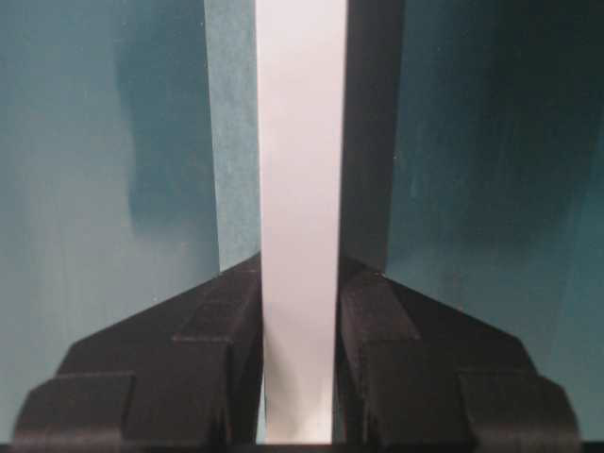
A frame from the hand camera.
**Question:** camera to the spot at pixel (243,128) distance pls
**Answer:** About 14.4 centimeters.

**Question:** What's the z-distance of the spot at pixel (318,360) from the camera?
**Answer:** About 12.3 centimeters.

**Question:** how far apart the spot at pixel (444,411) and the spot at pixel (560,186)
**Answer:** About 9.8 centimeters.

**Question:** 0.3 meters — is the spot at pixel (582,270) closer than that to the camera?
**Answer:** Yes.

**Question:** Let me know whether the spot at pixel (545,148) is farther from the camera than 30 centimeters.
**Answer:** No.

